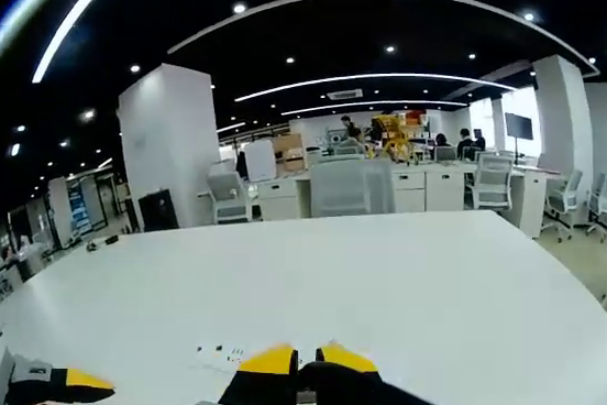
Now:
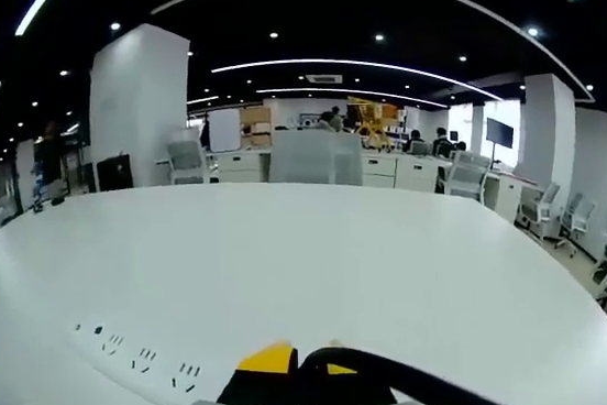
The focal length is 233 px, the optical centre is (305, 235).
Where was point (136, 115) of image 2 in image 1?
[171, 151]
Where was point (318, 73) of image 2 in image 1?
[338, 90]
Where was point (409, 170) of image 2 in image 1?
[438, 180]
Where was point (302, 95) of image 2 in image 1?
[327, 112]
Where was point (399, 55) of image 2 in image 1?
[411, 62]
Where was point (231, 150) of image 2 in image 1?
[269, 179]
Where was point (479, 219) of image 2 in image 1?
[495, 231]
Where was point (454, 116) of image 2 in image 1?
[475, 113]
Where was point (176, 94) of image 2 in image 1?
[205, 125]
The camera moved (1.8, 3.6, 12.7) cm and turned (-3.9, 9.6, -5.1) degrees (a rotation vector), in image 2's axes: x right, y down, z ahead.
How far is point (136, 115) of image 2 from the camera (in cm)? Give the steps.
In image 1: (171, 151)
Lens distortion: too large to triangulate
Estimated depth ≈ 170.4 cm
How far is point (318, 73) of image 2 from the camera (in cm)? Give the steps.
In image 1: (338, 90)
Lens distortion: too large to triangulate
Estimated depth ≈ 445.1 cm
